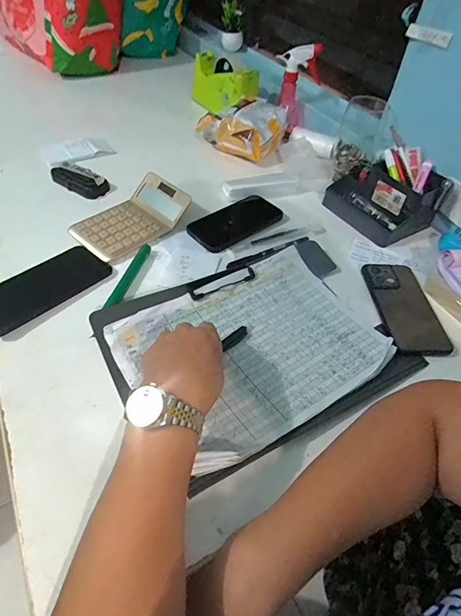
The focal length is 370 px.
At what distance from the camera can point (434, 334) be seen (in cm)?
47.6

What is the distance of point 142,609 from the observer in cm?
24.1

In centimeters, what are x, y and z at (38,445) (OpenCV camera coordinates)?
(-18.7, 13.3, 36.4)

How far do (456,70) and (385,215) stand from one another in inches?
9.24

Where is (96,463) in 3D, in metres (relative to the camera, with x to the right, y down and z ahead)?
(-0.129, 0.150, 0.362)

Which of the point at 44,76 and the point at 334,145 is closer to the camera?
the point at 334,145

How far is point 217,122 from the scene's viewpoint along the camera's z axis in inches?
29.11

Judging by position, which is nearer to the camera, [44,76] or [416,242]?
[416,242]

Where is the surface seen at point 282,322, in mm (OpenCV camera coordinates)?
(67, 19, 480)

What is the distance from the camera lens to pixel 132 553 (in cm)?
25.0

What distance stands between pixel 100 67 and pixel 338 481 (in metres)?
1.13

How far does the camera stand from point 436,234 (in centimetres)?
63.5

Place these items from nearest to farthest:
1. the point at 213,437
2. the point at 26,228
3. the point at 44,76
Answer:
1. the point at 213,437
2. the point at 26,228
3. the point at 44,76

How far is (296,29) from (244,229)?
67.7 cm

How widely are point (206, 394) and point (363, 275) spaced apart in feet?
1.14

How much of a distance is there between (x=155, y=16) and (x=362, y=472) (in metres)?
1.25

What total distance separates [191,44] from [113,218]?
87.7cm

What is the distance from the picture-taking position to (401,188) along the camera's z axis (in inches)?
22.99

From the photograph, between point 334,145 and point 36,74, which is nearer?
point 334,145

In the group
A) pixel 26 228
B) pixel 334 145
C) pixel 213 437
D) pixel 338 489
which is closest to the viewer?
pixel 338 489

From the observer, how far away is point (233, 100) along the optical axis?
0.84 m

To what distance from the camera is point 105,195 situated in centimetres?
65.5

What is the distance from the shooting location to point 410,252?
597 mm
